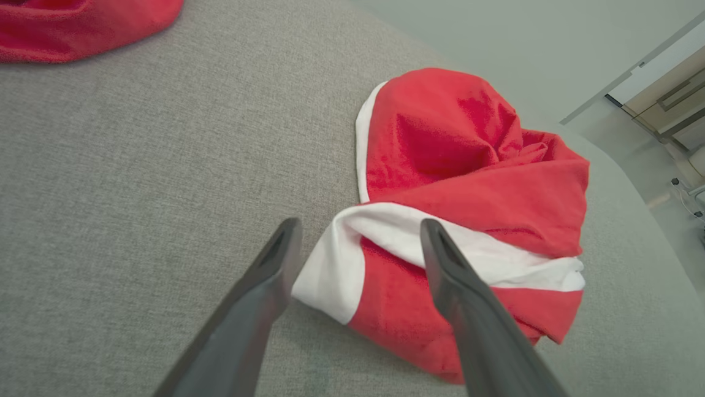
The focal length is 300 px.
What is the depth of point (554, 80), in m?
0.728
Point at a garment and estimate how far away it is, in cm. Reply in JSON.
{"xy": [466, 202], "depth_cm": 15.4}
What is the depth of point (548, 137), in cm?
22.5
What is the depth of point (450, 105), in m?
0.212
